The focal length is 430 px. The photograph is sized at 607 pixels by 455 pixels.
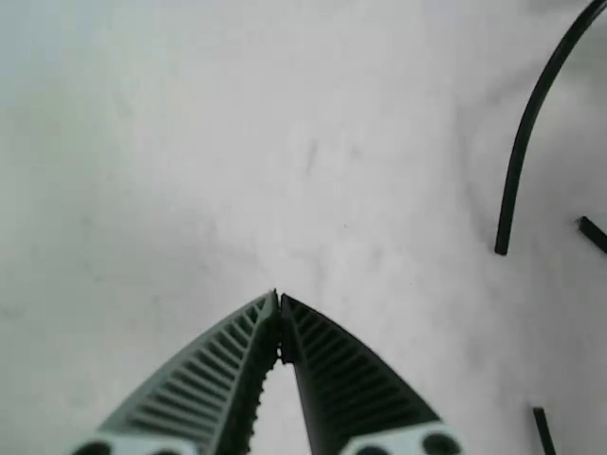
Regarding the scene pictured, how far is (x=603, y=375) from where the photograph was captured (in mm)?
157

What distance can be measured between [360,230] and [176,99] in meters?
0.089

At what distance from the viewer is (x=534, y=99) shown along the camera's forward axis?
0.160 m

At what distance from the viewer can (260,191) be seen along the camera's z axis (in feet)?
0.550

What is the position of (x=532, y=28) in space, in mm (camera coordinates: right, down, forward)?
(90, -73, 162)

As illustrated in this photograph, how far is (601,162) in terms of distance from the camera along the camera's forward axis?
157 mm

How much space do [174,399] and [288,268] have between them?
0.273 feet

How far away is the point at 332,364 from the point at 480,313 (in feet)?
0.281

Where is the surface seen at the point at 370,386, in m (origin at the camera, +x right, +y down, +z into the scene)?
(0.016, 0.034, 0.091)

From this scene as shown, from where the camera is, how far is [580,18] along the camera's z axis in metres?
0.159

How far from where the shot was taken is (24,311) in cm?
17.4

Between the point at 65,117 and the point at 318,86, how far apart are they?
0.103m

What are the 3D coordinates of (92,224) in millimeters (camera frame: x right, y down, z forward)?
(-80, 1, 173)

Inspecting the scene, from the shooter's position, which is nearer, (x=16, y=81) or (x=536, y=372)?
(x=536, y=372)

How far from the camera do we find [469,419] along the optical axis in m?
0.159

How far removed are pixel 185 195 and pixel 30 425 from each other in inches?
4.35

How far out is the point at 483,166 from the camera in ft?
0.530

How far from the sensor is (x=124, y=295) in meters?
0.170

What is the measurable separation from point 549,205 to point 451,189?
0.115 ft
